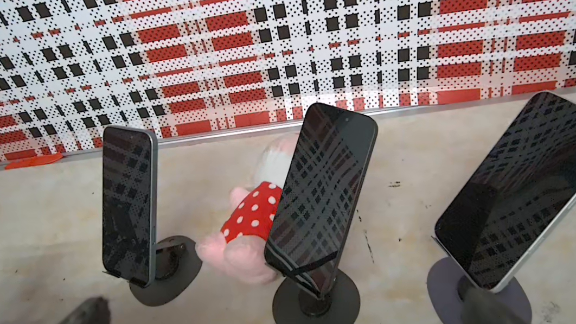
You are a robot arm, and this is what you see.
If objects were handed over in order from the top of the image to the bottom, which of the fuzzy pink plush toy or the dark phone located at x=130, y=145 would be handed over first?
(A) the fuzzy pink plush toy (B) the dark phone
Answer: B
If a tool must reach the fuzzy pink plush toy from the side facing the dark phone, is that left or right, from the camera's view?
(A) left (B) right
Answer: A
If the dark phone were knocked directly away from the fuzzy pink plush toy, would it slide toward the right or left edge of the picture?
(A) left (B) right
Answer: A
